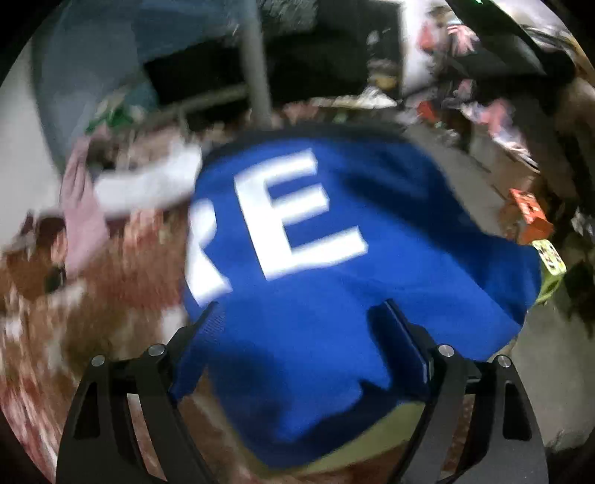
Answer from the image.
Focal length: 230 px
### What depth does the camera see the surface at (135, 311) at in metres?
Measured from the camera, the surface at (135, 311) is 0.274 m away.

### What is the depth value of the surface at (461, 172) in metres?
The camera's distance to the surface at (461, 172) comes out to 1.704 m.

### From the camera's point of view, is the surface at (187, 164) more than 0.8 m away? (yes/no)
no

